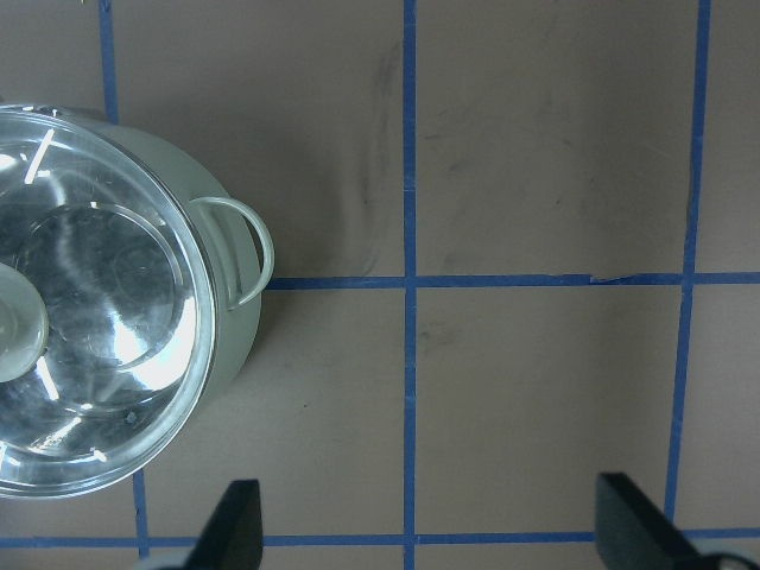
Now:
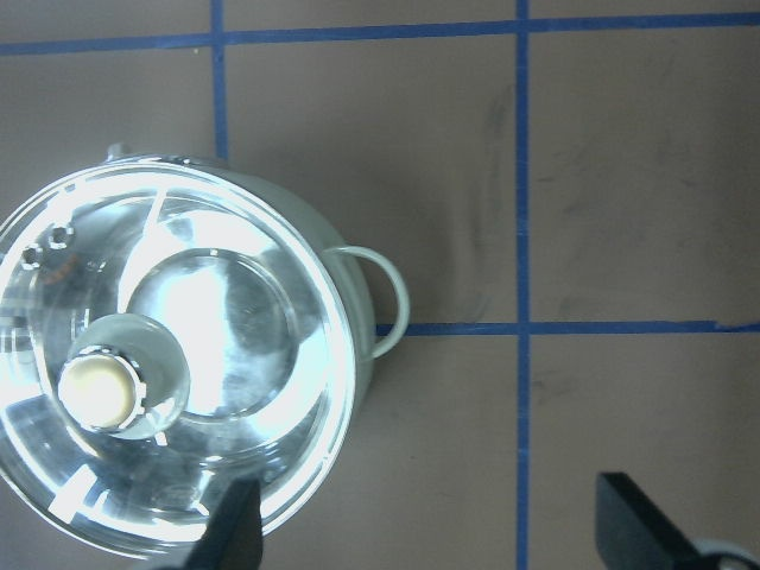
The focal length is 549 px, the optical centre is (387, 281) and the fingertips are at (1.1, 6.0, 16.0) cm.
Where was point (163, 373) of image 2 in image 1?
[18, 318]
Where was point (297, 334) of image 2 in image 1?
[181, 288]
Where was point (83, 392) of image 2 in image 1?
out of view
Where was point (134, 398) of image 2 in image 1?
out of view
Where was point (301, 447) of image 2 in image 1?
[172, 392]
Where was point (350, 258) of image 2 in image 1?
[224, 211]
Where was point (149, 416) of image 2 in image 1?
[4, 360]
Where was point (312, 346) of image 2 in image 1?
[192, 298]
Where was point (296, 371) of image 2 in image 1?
[181, 324]
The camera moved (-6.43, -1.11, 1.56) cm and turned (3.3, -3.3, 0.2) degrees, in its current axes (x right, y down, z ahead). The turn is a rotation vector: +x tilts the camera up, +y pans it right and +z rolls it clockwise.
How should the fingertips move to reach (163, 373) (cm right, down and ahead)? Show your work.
Same point in image 1: (18, 318)
Lens distortion: small
Corrected for the turn = (18, 318) rotated by (-3.3, 3.3, -0.2) degrees = (61, 349)
Parallax in x = 61 − 163 = -102 px
Pixels from centre = 61 − 387 = -326 px
Depth = (focal length × move right − pixels from centre × move ahead) / parallax = (549 × (-6.43) − (-326) × 1.56) / (-102) = (-3530.07 − (-508.56)) / (-102) = -3021.51 / (-102) = 29.6 cm
Right of the camera = (x − centre x) × depth / focal length = (163 − 387) × 29.6 / 549 = -12.1 cm
Down from the camera = (y − centre y) × depth / focal length = (373 − 281) × 29.6 / 549 = 5.0 cm
From the fingertips = (right, down, depth) − fingertips = (-12.1, 5.0, 29.6) − (1.1, 6.0, 16.0) = (-13.2, -1.0, 13.6) cm
Between the fingers? no
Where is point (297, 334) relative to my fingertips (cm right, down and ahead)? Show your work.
Same point in image 1: (181, 288)
Lens distortion: small
Corrected for the turn = (181, 288) rotated by (-3.3, 3.3, -0.2) degrees = (216, 320)
Parallax in x = 216 − 297 = -81 px
Pixels from centre = 216 − 387 = -171 px
Depth = (focal length × move right − pixels from centre × move ahead) / parallax = (549 × (-6.43) − (-171) × 1.56) / (-81) = (-3530.07 − (-266.76)) / (-81) = -3263.31 / (-81) = 40.3 cm
Right of the camera = (x − centre x) × depth / focal length = (297 − 387) × 40.3 / 549 = -6.6 cm
Down from the camera = (y − centre y) × depth / focal length = (334 − 281) × 40.3 / 549 = 3.9 cm
From the fingertips = (right, down, depth) − fingertips = (-6.6, 3.9, 40.3) − (1.1, 6.0, 16.0) = (-7.7, -2.1, 24.3) cm
Between the fingers? no
